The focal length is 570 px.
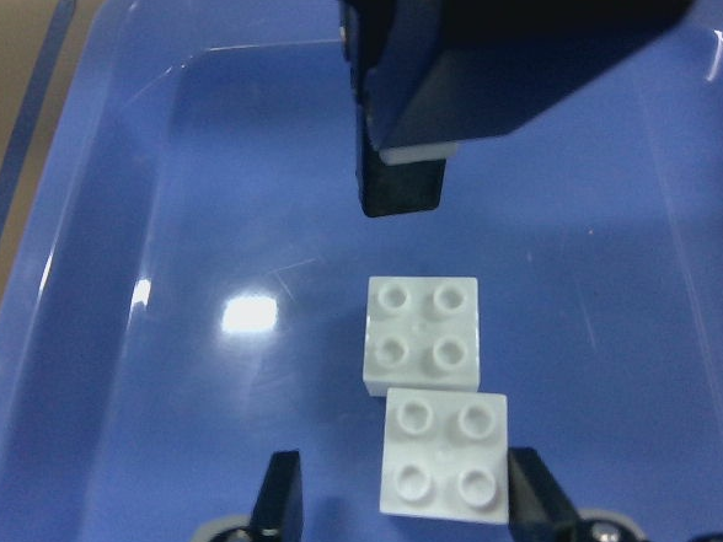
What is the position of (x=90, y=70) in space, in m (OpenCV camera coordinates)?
(-0.100, -0.074, 0.211)

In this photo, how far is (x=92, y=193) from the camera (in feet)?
0.640

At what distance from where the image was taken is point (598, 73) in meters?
0.065

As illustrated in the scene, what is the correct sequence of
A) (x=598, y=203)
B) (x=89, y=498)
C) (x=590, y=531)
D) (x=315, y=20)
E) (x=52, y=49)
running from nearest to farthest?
(x=590, y=531), (x=89, y=498), (x=598, y=203), (x=315, y=20), (x=52, y=49)

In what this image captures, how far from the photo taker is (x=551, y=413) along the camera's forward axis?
0.169m

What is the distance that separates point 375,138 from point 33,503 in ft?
0.475

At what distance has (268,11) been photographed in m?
0.233

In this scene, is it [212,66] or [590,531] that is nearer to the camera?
[590,531]

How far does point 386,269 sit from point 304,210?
3.9 centimetres

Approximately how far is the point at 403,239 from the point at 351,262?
0.066 ft

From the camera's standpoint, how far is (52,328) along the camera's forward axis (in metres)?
0.174

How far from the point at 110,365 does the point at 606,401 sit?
15.7 centimetres

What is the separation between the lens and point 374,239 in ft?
0.657

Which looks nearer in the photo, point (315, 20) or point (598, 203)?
point (598, 203)

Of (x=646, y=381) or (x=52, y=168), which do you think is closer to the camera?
(x=646, y=381)

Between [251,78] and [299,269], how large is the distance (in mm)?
92

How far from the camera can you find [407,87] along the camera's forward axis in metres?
0.069

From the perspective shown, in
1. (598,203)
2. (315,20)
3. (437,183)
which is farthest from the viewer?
(315,20)

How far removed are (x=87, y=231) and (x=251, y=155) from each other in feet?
0.216

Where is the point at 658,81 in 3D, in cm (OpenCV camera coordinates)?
(11.1, -7.1, 21.3)

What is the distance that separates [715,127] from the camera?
20.2cm

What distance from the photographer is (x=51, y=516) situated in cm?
16.4

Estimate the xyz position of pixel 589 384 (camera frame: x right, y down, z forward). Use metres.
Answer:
(0.068, 0.034, 0.171)
